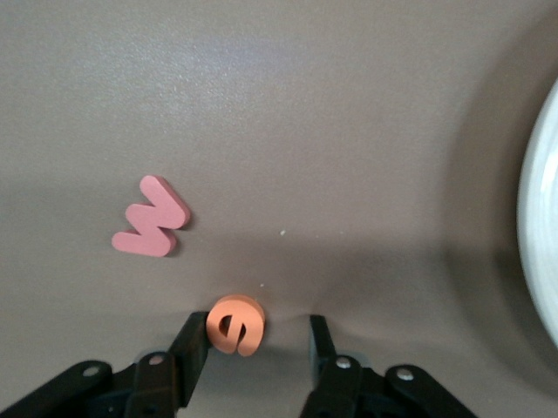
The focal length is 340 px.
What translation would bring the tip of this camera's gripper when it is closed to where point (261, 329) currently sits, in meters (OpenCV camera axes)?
(0.002, -0.008, -0.019)

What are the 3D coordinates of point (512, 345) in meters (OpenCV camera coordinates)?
(0.104, 0.061, 0.150)

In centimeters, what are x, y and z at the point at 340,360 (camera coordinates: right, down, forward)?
(2.0, 5.1, 11.5)

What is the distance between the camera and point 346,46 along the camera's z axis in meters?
0.141

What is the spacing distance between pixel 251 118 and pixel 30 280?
12.7cm

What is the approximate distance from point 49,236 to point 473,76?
200 mm

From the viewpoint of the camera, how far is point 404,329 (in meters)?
0.153

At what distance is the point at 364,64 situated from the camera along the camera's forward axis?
0.142 metres

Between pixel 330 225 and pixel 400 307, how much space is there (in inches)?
1.93

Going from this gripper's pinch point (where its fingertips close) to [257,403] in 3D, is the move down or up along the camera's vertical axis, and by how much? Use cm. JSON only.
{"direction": "down", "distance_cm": 3.2}

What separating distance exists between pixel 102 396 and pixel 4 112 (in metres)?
0.130

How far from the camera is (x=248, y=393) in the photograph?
0.159 meters

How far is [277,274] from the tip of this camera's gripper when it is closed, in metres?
0.034

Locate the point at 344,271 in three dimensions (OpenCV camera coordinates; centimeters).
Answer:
(2.8, 2.7, 15.1)

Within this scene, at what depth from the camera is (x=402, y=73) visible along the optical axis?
141 millimetres

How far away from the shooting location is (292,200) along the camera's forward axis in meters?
0.149

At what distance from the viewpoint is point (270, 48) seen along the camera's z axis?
0.142m

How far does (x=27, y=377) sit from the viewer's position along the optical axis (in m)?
0.161

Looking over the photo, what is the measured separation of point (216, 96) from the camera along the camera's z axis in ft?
0.476

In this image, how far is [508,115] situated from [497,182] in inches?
1.12

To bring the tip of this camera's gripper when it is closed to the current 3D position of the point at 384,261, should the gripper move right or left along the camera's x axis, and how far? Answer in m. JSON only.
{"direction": "right", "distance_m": 0.056}

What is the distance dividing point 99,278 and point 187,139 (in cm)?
7.6
